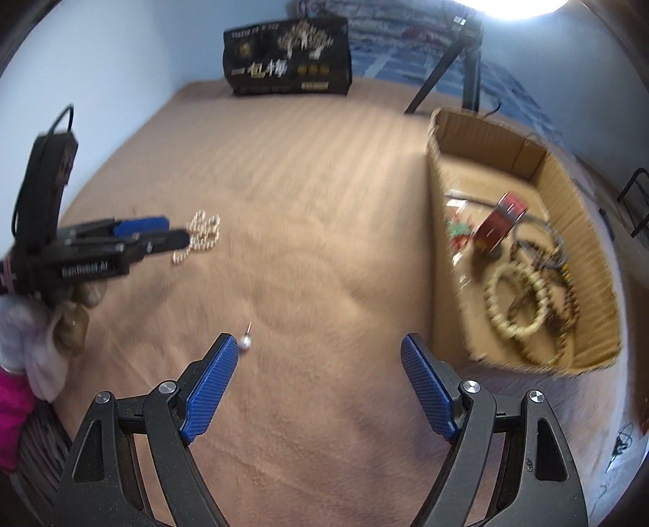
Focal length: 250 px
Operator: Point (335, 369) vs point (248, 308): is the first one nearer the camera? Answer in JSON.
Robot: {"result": true}
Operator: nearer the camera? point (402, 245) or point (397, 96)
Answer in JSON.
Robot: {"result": "point (402, 245)"}
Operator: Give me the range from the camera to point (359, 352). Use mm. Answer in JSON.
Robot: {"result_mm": 161}
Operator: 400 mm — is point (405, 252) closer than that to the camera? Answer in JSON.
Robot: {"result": true}
